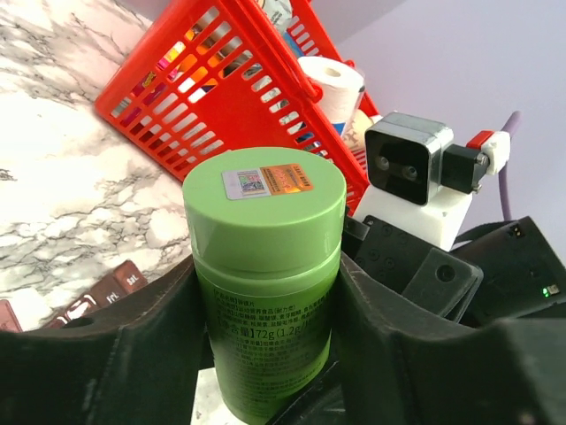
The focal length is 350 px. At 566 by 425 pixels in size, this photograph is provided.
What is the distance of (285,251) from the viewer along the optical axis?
3.64 inches

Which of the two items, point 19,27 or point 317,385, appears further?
point 19,27

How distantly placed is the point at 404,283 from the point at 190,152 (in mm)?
339

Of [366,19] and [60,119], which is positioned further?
[366,19]

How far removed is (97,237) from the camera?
358mm

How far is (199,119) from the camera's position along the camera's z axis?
39.6 centimetres

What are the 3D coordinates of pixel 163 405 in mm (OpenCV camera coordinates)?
(-33, 50, 91)

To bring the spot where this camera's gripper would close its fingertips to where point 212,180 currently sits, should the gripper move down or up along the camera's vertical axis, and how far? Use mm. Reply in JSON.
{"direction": "up", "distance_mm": 30}

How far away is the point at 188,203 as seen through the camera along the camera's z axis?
0.096 metres

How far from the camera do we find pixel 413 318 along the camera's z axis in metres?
0.078

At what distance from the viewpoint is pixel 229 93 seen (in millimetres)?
366

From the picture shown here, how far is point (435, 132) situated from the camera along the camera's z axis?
6.90 inches

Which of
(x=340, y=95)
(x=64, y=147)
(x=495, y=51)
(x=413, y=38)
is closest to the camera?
(x=64, y=147)

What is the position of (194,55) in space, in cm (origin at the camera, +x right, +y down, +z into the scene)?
(-9.0, -15.8, 33.7)

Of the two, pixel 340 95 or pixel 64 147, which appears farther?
pixel 340 95

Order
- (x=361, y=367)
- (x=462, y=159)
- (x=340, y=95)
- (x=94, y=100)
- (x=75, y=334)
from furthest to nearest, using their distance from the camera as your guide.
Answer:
1. (x=340, y=95)
2. (x=94, y=100)
3. (x=462, y=159)
4. (x=361, y=367)
5. (x=75, y=334)

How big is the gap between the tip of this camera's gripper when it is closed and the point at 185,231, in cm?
34.5

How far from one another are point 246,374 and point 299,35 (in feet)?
1.959

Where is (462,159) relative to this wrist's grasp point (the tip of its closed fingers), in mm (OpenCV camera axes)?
(94, -47, 22)

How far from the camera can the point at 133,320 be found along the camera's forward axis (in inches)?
3.14

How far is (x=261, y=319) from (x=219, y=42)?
0.961 ft

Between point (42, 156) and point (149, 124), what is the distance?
0.117 m

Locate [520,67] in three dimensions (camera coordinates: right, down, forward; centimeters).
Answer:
(43.1, -27.3, 62.8)

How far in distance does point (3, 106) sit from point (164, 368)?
363 millimetres

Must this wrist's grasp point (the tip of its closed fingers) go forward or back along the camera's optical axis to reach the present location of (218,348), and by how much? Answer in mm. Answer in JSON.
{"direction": "back", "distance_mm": 24}

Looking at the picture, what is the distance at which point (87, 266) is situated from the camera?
1.107 ft

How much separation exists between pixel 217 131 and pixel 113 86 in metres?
0.121
